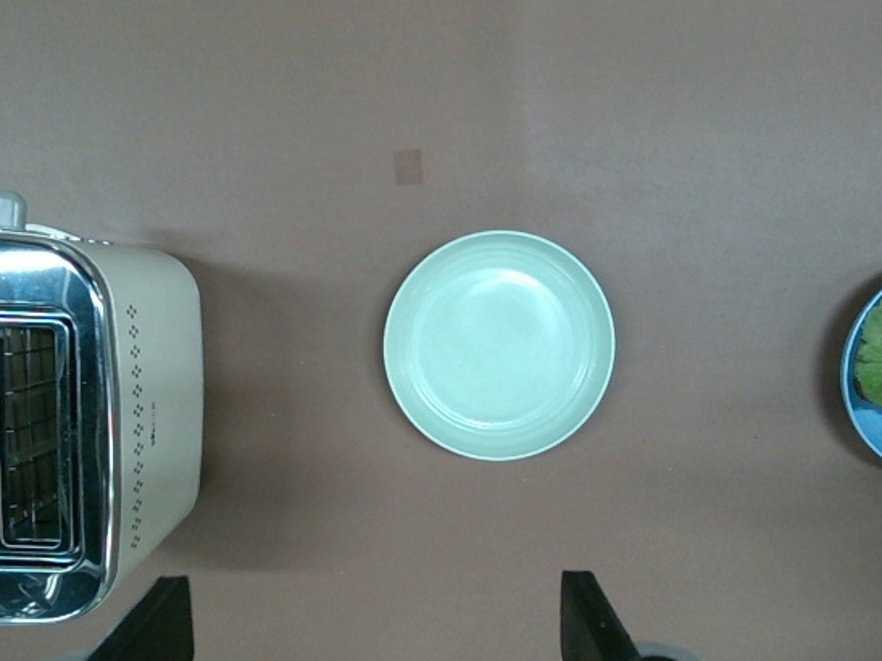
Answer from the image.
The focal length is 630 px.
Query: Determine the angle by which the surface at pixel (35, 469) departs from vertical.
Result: 26°.
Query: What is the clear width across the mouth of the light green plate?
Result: 18.5 cm.
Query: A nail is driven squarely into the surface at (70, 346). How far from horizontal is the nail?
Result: 84°.
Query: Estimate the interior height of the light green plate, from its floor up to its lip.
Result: 1.4 cm.
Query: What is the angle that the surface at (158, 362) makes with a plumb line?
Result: 1°.
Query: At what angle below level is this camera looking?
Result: 85°.
